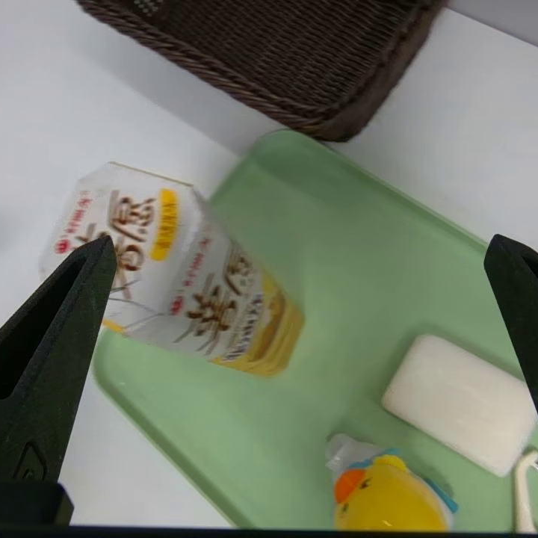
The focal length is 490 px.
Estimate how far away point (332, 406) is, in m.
0.350
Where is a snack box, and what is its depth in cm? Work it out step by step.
Pixel: (178, 291)
Edge pixels: (150, 343), (208, 208)
Apparent span = sqrt((208 - 150)**2 + (343 - 208)**2) = 147 px
Actual span ~ 5.6 cm
Depth = focal length * actual span / apparent span = 490 * 5.6 / 147 = 18.7 cm
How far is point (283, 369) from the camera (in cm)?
36.3
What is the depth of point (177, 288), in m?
0.176
